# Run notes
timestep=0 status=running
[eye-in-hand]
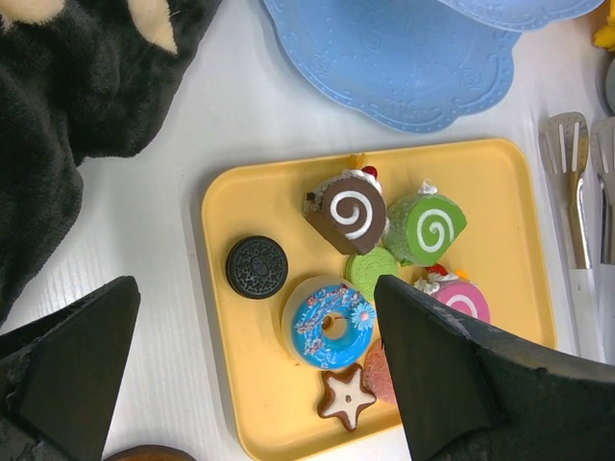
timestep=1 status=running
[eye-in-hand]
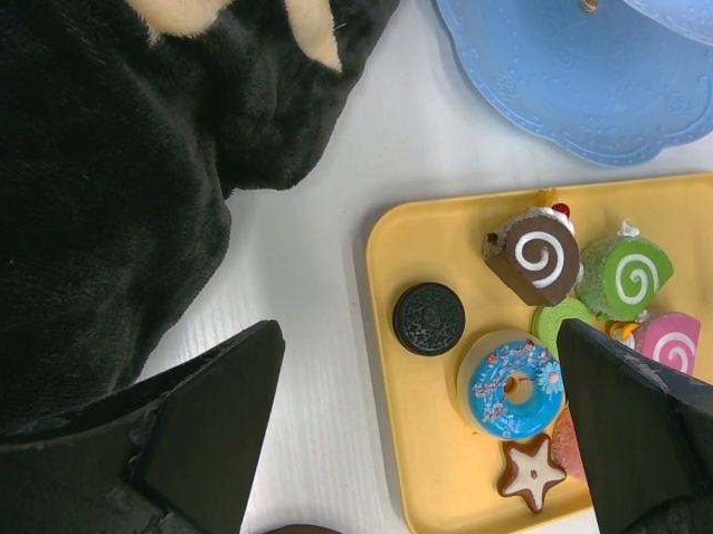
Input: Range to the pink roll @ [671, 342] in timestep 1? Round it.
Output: Approx. 33 centimeters
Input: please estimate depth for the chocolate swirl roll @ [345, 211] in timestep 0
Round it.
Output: Approx. 30 centimeters
